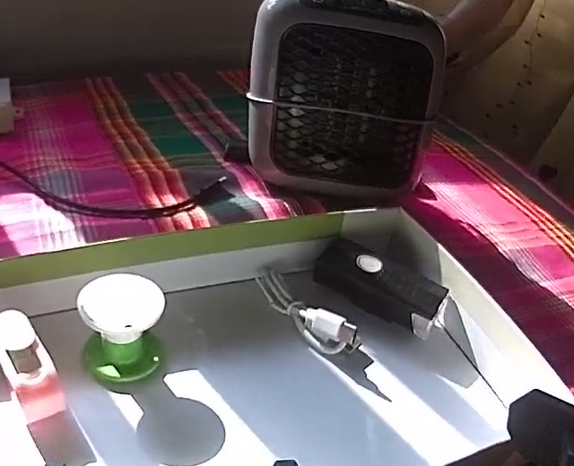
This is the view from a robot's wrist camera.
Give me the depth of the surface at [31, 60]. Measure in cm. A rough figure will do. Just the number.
54
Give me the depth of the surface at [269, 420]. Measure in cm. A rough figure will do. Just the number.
21
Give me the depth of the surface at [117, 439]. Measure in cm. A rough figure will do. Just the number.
19
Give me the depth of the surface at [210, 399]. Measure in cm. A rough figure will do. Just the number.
21
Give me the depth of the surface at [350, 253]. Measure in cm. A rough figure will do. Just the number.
28
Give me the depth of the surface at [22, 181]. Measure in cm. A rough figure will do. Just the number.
34
